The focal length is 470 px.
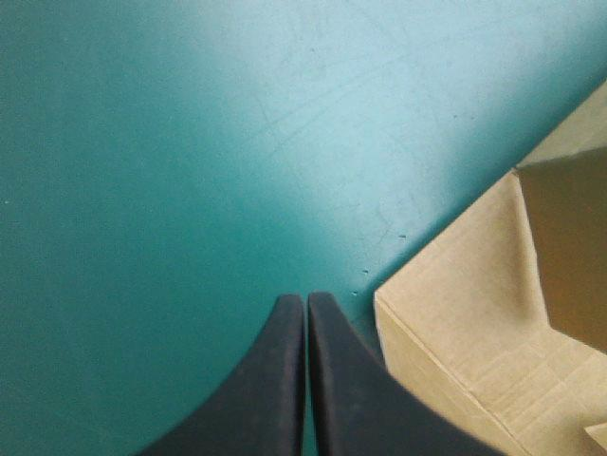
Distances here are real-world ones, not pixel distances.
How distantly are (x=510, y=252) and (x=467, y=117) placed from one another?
0.272ft

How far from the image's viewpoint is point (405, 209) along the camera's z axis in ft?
0.909

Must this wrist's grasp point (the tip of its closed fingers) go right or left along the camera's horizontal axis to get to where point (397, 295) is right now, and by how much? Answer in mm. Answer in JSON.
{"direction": "right", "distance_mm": 56}

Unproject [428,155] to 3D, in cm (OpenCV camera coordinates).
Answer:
(7.6, -2.9, 27.7)

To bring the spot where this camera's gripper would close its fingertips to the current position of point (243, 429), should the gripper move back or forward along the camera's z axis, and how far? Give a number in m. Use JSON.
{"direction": "back", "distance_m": 0.056}

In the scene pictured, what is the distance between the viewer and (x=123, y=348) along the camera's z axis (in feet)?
0.899

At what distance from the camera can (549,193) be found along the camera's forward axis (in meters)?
0.246

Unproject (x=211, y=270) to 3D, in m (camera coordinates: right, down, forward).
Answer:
(-0.052, 0.038, 0.275)

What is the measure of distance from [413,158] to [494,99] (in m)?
0.058

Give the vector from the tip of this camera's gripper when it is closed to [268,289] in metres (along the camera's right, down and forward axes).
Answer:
(-0.020, 0.018, 0.156)

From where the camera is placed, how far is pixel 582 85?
27.6 cm

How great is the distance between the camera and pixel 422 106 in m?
0.276

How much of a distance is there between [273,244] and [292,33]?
12.4 cm

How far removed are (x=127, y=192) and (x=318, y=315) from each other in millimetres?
203

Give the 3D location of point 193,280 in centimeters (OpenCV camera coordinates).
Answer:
(-6.2, 4.4, 27.5)

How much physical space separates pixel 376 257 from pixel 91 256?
16.6cm

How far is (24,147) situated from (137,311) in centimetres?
11.4

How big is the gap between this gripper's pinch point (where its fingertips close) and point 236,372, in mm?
41

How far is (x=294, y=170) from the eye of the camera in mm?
276

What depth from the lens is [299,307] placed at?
10.7 cm

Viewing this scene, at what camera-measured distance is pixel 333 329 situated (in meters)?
0.096

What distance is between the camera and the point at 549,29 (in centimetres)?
27.7
